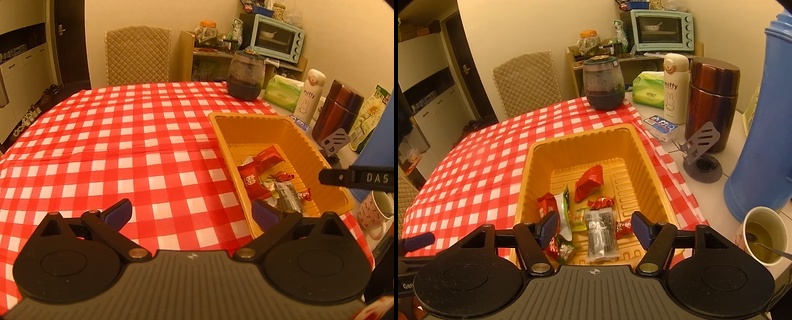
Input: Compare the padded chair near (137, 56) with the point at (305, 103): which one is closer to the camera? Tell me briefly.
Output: Should be the point at (305, 103).
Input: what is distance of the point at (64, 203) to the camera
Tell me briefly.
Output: Around 25.0 cm.
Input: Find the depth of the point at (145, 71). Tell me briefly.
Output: The depth is 109.3 cm.
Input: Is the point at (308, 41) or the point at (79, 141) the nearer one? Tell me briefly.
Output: Looks like the point at (79, 141).
